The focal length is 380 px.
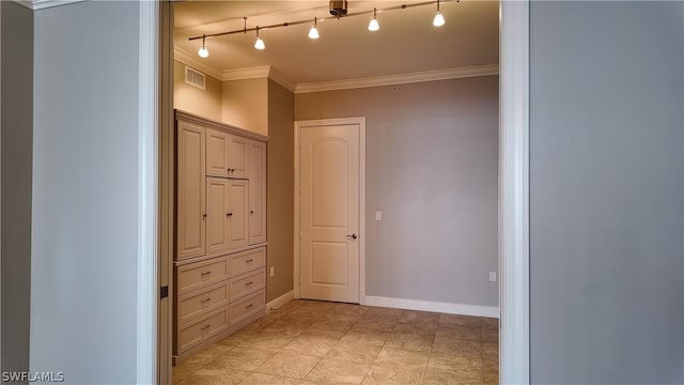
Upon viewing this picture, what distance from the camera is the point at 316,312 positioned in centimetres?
455

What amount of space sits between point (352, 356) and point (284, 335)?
816 mm

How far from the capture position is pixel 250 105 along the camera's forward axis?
14.8 ft

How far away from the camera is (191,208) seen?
10.6 feet

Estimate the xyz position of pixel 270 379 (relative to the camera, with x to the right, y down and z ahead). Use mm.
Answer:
(-540, 1418, 2871)

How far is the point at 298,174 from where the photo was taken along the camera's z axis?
16.9 feet

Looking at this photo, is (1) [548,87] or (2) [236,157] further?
(2) [236,157]

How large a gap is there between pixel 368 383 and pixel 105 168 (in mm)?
2273

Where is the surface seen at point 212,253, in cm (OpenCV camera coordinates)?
(-120, 57, 349)

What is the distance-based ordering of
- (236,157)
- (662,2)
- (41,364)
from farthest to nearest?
(236,157) > (41,364) > (662,2)

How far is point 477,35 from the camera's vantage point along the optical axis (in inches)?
137

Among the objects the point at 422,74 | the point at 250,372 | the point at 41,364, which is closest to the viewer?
the point at 41,364

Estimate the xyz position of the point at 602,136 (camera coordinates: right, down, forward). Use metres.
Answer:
(0.86, -0.19, 1.25)

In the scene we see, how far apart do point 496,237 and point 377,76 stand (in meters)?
2.40

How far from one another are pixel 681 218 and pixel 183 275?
315 centimetres

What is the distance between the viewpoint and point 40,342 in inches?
72.9

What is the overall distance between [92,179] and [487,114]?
156 inches

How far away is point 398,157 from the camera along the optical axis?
4723 millimetres

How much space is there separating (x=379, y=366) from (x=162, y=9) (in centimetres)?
289

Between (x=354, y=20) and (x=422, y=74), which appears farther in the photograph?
(x=422, y=74)

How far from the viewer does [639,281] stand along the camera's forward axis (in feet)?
4.00

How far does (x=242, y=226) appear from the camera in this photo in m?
3.96

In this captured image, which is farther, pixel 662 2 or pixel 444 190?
pixel 444 190
